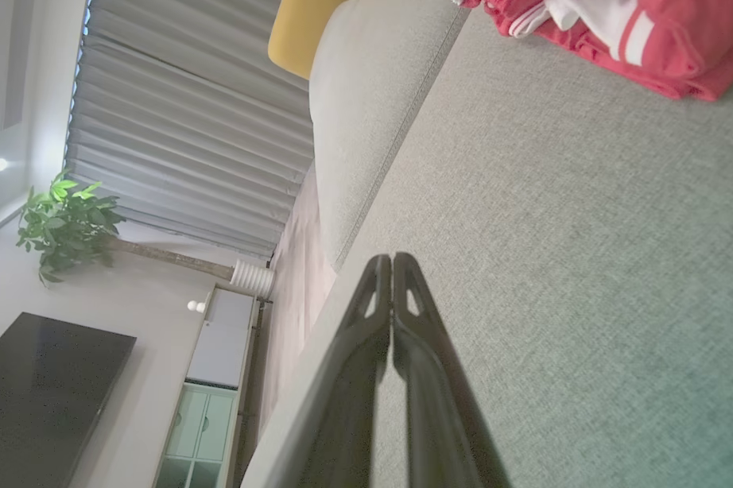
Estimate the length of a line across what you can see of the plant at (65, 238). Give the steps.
Physical size ≈ 72.2 cm
Opposite edges: (53, 281), (80, 190)
Apparent size = √((80 - 53)² + (281 - 190)²) = 95 px
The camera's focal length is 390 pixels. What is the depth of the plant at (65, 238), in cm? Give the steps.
Distance = focal length · physical size / apparent size = 390 · 72.2 / 95 = 296.4 cm
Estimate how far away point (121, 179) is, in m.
3.624
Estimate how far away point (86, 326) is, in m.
2.595
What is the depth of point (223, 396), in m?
2.357
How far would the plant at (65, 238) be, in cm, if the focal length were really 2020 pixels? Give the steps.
Distance = focal length · physical size / apparent size = 2020 · 72.2 / 95 = 1535.2 cm
